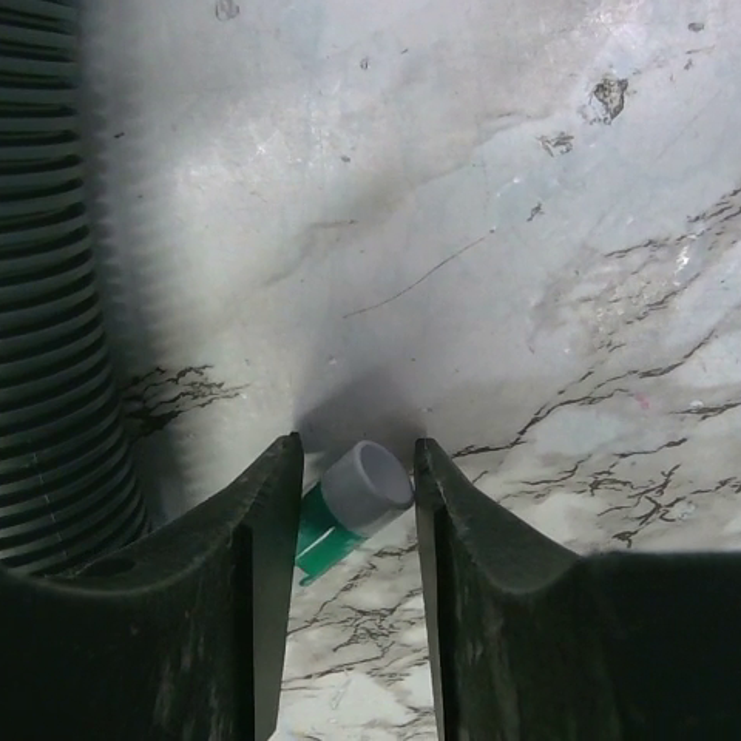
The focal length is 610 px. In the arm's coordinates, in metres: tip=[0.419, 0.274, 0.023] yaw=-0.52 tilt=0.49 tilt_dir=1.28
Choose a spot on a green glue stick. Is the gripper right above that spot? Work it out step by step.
Green glue stick: pixel (363, 493)
Spot straight below the gripper: (359, 454)
Error right in the picture ≈ 0.003 m
Error up in the picture ≈ -0.003 m
Picture right, in the arm's axes = (cos(yaw), sin(yaw)) = (cos(-0.52), sin(-0.52)) = (0.868, -0.497)
Picture up, in the arm's axes = (-sin(yaw), cos(yaw)) = (0.497, 0.868)
Move = error right × picture right + error up × picture up = 0.003 × (0.868, -0.497) + (-0.003) × (0.497, 0.868) = (0.001, -0.004) m
Goal = tip + move = (0.419, 0.274) + (0.001, -0.004) = (0.420, 0.270) m
Distance to move = √(0.001² + (-0.004)²) = 0.004 m
Lined up (within 0.02 m)? 0.004 < 0.02, so yes
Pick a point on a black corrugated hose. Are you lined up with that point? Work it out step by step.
Black corrugated hose: pixel (10, 459)
Spot straight below the gripper: (359, 454)
Error right in the picture ≈ -0.061 m
Error up in the picture ≈ 0.017 m
Picture right, in the arm's axes = (cos(yaw), sin(yaw)) = (cos(-0.52), sin(-0.52)) = (0.868, -0.497)
Picture up, in the arm's axes = (-sin(yaw), cos(yaw)) = (0.497, 0.868)
Move = error right × picture right + error up × picture up = -0.061 × (0.868, -0.497) + 0.017 × (0.497, 0.868) = (-0.044, 0.045) m
Goal = tip + move = (0.419, 0.274) + (-0.044, 0.045) = (0.375, 0.319) m
Distance to move = √((-0.044)² + 0.045²) = 0.063 m
Lined up (within 0.02 m)? 0.063 ≥ 0.02, so no
